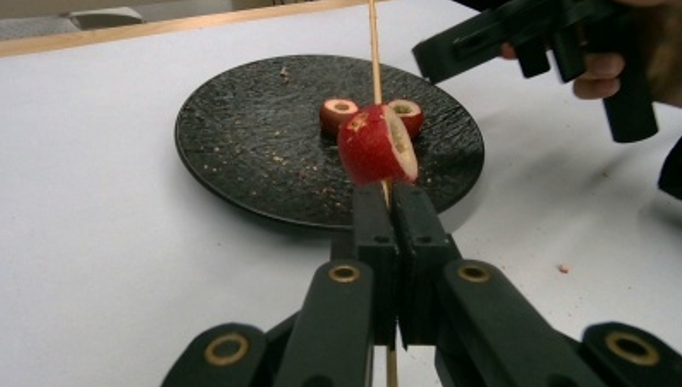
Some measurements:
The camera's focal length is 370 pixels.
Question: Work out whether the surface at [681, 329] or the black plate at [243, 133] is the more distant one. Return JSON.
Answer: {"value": "black plate at [243, 133]"}

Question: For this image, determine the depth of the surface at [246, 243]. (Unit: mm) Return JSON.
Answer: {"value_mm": 202}

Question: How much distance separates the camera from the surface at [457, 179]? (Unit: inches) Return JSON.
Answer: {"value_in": 9.0}

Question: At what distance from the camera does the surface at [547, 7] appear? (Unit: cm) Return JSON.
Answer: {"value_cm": 17.3}

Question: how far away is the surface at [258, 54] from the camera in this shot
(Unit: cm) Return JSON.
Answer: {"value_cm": 37.9}

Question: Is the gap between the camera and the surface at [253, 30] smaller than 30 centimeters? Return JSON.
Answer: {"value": false}

